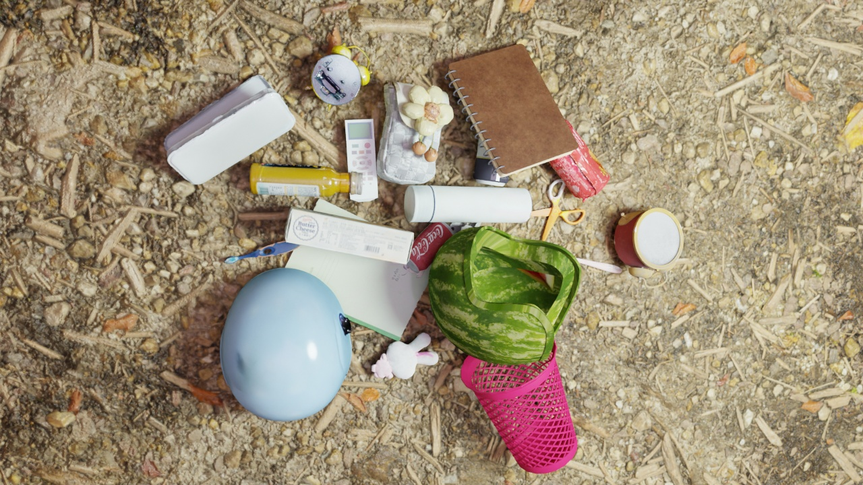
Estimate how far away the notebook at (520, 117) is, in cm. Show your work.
Edge pixels: (480, 53), (540, 164)
True span parallel to the image plane ≈ 22.1 cm
Span in pixels = √((540 - 480)² + (164 - 53)²) = 126 px
Focal length ≈ 620 px
Depth = focal length · true span / span in pixels = 620 · 22.1 / 126 = 108.7 cm
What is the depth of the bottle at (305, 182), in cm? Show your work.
Edge pixels: (249, 177), (361, 183)
True span parallel to the image plane ≈ 19.2 cm
Span in pixels = √((361 - 249)² + (183 - 177)²) = 112 px
Depth = focal length · true span / span in pixels = 620 · 19.2 / 112 = 106.3 cm
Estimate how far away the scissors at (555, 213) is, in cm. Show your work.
Edge pixels: (540, 236), (585, 213)
True span parallel to the image plane ≈ 9.7 cm
Span in pixels = √((585 - 540)² + (236 - 213)²) = 51 px
Depth = focal length · true span / span in pixels = 620 · 9.7 / 51 = 117.9 cm
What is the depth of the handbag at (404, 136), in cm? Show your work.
Edge pixels: (414, 85), (403, 185)
True span parallel to the image plane ≈ 17.2 cm
Span in pixels = √((414 - 403)² + (185 - 85)²) = 101 px
Depth = focal length · true span / span in pixels = 620 · 17.2 / 101 = 105.6 cm
